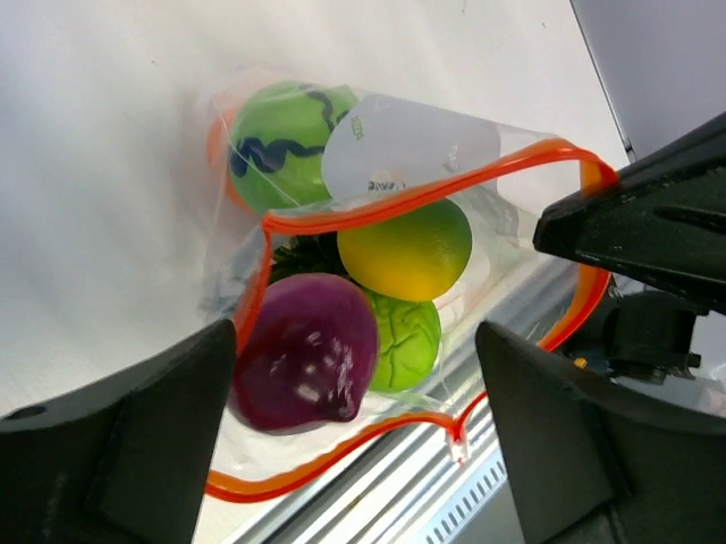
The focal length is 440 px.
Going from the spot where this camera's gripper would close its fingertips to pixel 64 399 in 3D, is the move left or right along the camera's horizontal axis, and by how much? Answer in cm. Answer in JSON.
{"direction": "left", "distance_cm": 5.6}

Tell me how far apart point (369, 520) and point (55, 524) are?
40.7cm

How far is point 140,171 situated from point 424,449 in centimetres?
36.2

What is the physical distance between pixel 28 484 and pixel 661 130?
0.77 metres

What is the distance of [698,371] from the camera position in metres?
0.39

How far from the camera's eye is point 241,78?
0.37 m

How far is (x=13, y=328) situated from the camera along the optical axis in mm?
294

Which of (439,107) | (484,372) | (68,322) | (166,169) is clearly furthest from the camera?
(439,107)

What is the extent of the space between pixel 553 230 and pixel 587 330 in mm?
393

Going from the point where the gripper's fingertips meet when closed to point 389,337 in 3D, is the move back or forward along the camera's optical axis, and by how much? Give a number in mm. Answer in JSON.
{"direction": "forward", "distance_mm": 92}

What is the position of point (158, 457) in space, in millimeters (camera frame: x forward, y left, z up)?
(89, 42, -37)

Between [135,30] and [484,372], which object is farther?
[135,30]

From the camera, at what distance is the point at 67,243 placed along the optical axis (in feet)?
1.01

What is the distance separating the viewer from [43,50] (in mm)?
305

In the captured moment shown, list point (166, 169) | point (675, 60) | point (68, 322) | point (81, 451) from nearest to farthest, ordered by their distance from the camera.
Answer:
point (81, 451)
point (68, 322)
point (166, 169)
point (675, 60)

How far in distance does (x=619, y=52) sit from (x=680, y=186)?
0.61m

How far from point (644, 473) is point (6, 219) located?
37.0 cm

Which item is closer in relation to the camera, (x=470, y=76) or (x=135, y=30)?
(x=135, y=30)

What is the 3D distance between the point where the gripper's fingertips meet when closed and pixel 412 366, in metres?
0.11

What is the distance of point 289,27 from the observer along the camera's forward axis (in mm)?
386

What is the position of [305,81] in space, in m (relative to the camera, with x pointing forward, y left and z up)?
(0.391, 0.053, 0.174)

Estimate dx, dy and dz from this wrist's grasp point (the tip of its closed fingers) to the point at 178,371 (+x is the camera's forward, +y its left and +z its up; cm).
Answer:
(-4.9, 4.0, -0.2)

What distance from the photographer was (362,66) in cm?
41.9

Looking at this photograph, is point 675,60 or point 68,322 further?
point 675,60

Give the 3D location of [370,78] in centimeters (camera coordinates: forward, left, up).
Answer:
(42.3, -0.5, 19.0)

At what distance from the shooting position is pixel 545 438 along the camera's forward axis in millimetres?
94

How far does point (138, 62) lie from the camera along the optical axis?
0.33 metres
